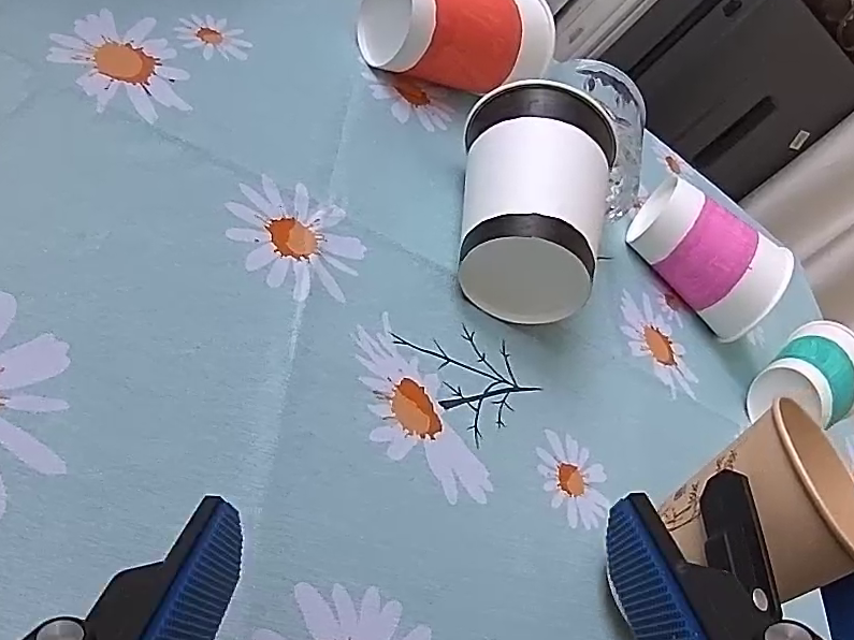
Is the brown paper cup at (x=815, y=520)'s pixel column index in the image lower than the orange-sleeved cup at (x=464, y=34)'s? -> No
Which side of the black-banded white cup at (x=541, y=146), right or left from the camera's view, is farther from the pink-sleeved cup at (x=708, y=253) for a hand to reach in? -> Left
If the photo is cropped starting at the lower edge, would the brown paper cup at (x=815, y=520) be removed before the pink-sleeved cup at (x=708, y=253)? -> Yes
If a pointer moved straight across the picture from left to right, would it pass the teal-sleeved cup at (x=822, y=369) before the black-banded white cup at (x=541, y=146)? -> No
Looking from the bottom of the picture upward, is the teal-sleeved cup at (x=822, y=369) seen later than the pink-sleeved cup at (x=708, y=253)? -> No
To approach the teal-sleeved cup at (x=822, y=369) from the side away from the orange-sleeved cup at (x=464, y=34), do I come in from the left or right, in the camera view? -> Right
